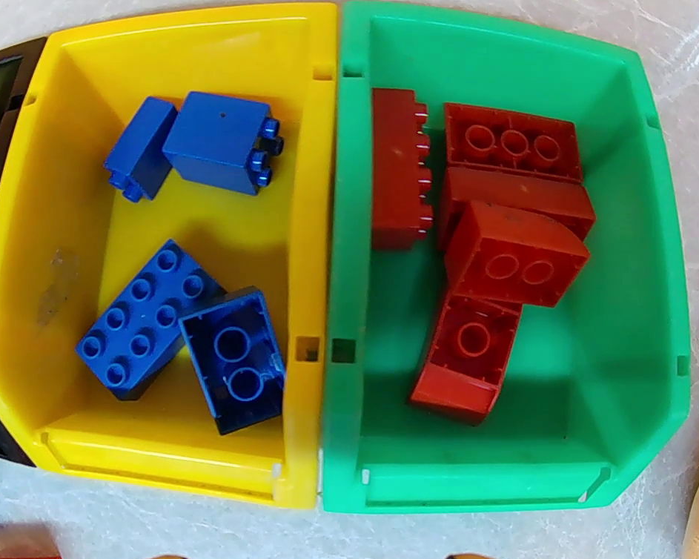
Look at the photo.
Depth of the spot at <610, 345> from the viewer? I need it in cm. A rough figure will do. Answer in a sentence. The distance from the camera to the spot at <610, 345> is 18 centimetres.
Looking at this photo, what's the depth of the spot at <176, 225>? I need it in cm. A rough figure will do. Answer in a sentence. Relative to the camera, the spot at <176, 225> sits at a depth of 22 centimetres.
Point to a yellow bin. <173, 29>
